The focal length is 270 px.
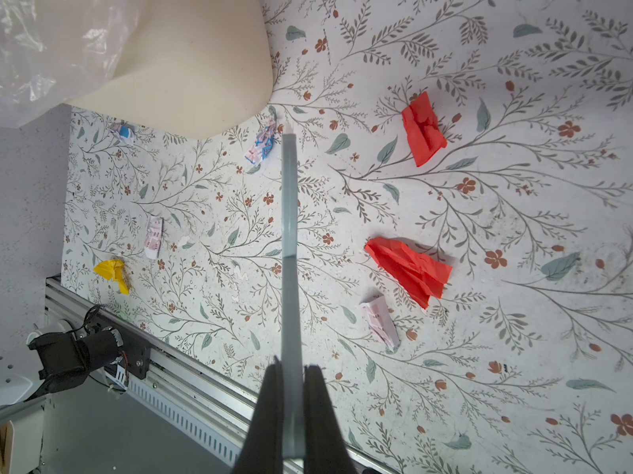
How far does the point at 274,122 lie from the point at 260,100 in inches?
1.26

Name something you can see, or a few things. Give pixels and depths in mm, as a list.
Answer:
- big red scrap [408,266]: 309 mm
- pale slip [379,324]: 314 mm

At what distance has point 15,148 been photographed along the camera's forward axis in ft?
1.762

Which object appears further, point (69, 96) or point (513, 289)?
point (513, 289)

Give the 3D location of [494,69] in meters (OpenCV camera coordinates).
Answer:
(0.178, -0.159, 0.281)

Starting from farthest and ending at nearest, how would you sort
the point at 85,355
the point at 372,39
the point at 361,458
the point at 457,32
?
1. the point at 85,355
2. the point at 361,458
3. the point at 372,39
4. the point at 457,32

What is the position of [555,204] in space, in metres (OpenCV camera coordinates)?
(0.223, -0.029, 0.269)

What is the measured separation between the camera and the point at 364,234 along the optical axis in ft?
1.099

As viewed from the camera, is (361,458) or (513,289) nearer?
(513,289)

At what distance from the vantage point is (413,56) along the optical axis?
306 millimetres

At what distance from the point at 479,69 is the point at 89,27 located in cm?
34.1

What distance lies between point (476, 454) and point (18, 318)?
0.952 meters

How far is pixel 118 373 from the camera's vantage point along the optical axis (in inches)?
20.80

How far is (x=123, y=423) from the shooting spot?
53.4 centimetres

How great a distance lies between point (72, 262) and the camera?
1.918ft

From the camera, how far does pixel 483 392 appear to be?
0.298m

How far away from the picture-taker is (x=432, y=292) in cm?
30.0

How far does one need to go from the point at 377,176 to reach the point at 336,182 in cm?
5.1
